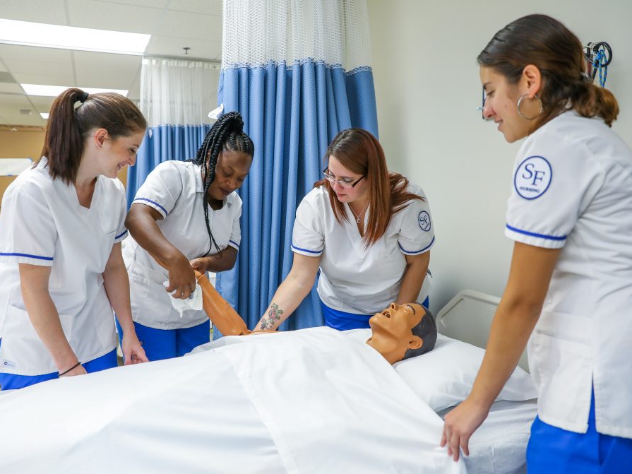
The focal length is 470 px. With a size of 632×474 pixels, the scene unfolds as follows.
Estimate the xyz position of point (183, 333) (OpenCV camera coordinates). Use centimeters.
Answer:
(-52, 38, 185)

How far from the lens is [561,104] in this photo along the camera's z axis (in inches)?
34.7

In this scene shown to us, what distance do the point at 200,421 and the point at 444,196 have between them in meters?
1.46

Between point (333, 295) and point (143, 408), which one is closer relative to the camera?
point (143, 408)

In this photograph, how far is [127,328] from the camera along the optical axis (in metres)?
1.56

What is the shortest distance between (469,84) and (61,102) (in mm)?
1471

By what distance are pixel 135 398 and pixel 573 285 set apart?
3.06ft

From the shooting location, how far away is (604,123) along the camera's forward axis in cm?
91

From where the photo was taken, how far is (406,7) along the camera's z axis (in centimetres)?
226

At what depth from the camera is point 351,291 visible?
1.81 metres

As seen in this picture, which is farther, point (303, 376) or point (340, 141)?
point (340, 141)

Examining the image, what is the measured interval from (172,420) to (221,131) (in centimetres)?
107

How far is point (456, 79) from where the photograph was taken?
6.46 feet

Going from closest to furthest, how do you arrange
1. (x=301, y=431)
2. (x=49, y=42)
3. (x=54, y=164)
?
1. (x=301, y=431)
2. (x=54, y=164)
3. (x=49, y=42)

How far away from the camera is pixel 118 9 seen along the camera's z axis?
3.37 m

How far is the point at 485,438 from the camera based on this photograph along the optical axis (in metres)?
1.17

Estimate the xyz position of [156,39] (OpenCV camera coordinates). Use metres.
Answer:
(-1.34, -1.66, 3.98)

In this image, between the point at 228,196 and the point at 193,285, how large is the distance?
18.8 inches

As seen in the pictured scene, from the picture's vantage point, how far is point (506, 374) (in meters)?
0.93

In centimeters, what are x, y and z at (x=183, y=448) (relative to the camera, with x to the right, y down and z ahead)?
(-28, 45, 101)

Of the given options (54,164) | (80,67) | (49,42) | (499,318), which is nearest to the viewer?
(499,318)

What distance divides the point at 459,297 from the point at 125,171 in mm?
7427

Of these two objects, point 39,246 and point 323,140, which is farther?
point 323,140
